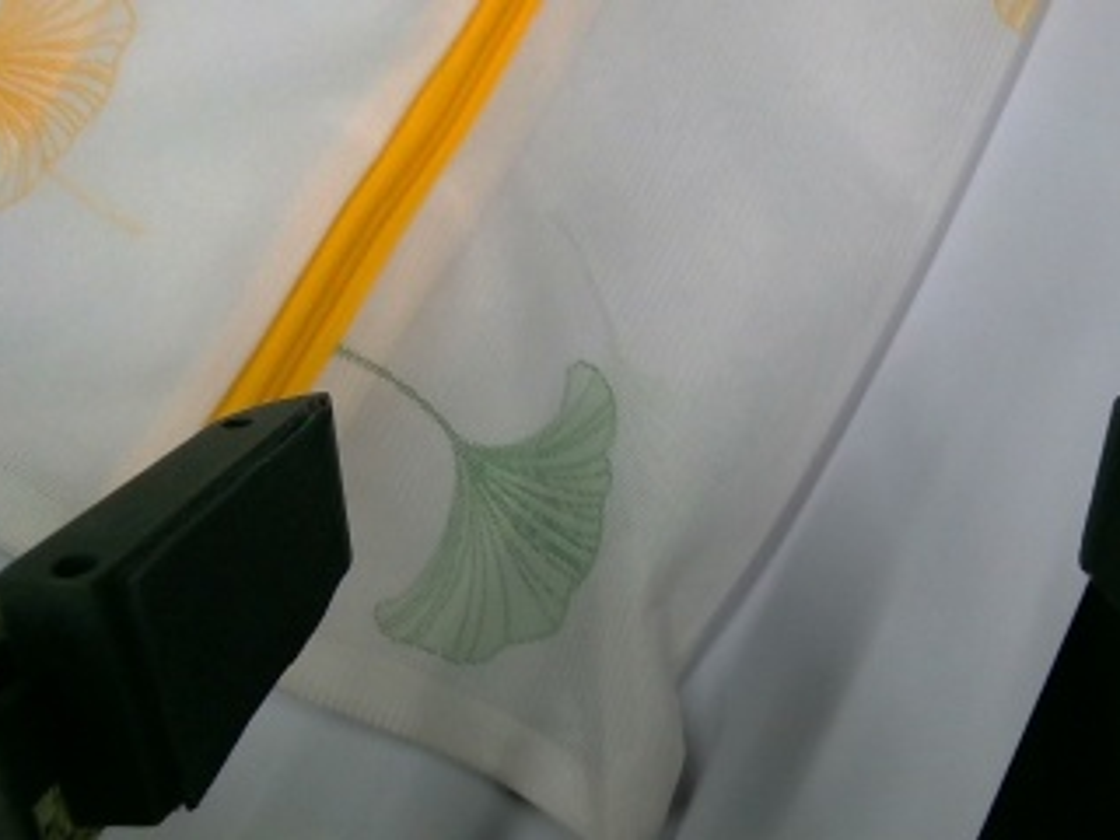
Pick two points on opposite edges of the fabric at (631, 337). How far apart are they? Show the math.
Real size ≈ 8.6 cm
Edge pixels: (412, 234), (832, 433)
Size in pixels = sqrt((832 - 412)^2 + (433 - 234)^2) = 465 px
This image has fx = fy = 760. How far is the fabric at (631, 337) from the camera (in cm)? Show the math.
Distance from the camera = focal length * real size / size in pixels = 760 * 8.6 / 465 = 14.1 cm
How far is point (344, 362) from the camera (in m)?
0.137
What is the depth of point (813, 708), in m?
0.134
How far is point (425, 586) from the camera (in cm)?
13.3
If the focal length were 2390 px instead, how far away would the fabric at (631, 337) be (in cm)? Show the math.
Distance from the camera = focal length * real size / size in pixels = 2390 * 8.6 / 465 = 44.2 cm
